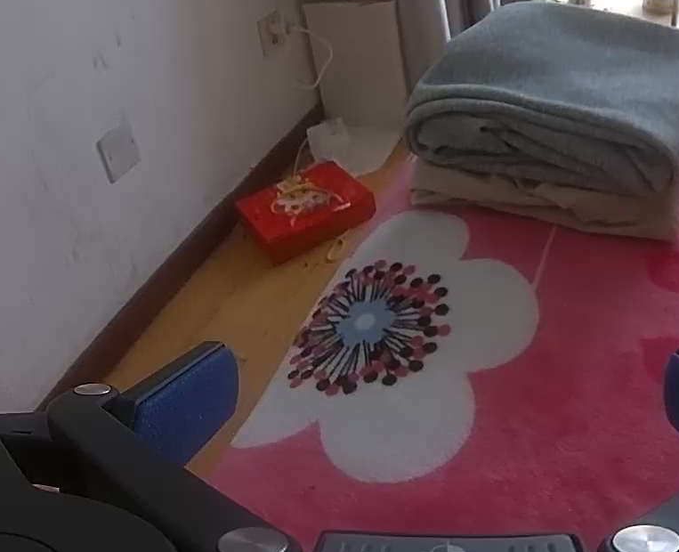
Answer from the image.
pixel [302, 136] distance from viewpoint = 173.3 cm.
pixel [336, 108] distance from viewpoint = 174.7 cm.
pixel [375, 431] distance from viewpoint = 45.4 cm.
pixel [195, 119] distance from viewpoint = 142.1 cm.
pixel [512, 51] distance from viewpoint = 59.9 cm.
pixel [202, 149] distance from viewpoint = 146.0 cm.
